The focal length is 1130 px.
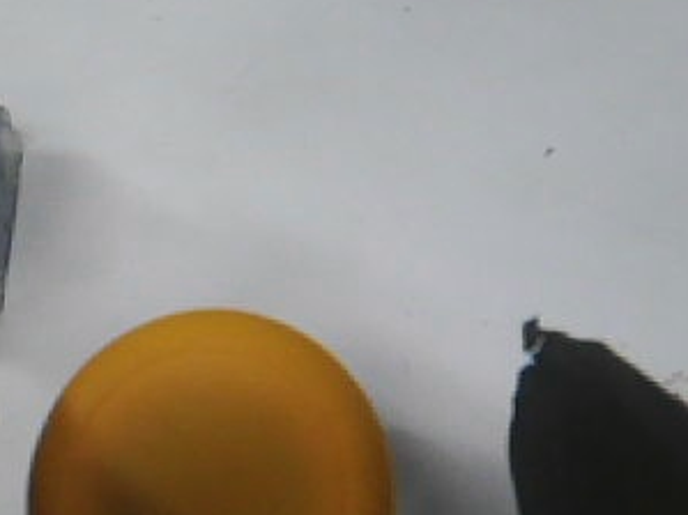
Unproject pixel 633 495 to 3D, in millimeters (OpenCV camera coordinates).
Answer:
(23, 19, 96)

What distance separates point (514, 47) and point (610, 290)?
0.159 feet

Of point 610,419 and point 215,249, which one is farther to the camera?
point 215,249

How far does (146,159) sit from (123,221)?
1.3 cm

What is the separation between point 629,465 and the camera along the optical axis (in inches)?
3.83

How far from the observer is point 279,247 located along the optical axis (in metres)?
0.203

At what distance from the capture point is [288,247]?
7.98 inches

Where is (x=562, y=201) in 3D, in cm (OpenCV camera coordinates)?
(3.9, -1.0, 20.6)

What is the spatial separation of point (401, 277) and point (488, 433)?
0.030 metres

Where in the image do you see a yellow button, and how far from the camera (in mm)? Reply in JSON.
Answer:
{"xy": [208, 502], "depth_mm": 118}

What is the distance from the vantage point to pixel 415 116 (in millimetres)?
209

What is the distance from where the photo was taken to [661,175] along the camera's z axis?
8.16 inches

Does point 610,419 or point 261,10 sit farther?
point 261,10

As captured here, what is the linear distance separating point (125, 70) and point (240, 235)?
0.040m

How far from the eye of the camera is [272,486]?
118 mm

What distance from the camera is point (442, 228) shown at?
20.4 centimetres

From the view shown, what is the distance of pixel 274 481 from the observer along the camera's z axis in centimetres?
11.9

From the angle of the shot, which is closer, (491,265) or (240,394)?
(240,394)
